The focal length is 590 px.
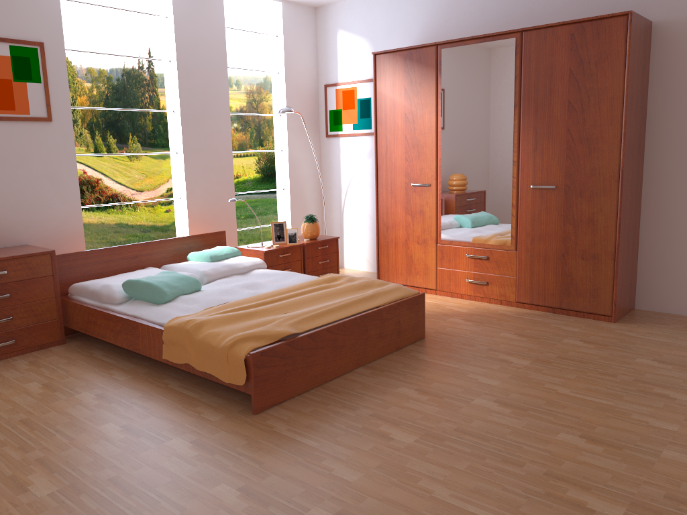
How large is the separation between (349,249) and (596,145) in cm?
276

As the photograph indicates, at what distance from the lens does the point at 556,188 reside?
412 cm

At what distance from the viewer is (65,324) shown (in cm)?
394

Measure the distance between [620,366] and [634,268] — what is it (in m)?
1.27

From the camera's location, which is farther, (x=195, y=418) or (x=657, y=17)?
(x=657, y=17)

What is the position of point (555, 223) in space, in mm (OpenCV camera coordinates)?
(1486, -237, 4162)

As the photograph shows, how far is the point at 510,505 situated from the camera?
199 cm

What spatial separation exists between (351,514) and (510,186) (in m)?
2.98

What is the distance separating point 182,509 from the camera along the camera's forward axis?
79.7 inches

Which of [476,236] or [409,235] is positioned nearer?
[476,236]

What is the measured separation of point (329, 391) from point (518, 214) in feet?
7.04

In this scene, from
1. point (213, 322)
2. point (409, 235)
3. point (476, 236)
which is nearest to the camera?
point (213, 322)

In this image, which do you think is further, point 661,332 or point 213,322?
point 661,332

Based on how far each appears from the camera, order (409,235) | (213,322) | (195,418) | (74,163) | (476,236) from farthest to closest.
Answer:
1. (409,235)
2. (476,236)
3. (74,163)
4. (213,322)
5. (195,418)

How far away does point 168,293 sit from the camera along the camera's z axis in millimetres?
3577

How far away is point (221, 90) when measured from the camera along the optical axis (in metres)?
5.11

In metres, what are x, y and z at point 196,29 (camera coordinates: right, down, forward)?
(-1.20, -1.86, 4.87)

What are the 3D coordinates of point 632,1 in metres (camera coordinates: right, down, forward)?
(1.97, -1.75, 4.06)

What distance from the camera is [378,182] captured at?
16.8 feet

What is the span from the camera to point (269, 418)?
2.70m

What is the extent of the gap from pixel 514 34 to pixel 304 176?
2.52m

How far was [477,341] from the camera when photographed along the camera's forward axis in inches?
146

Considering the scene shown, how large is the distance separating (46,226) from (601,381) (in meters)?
3.63
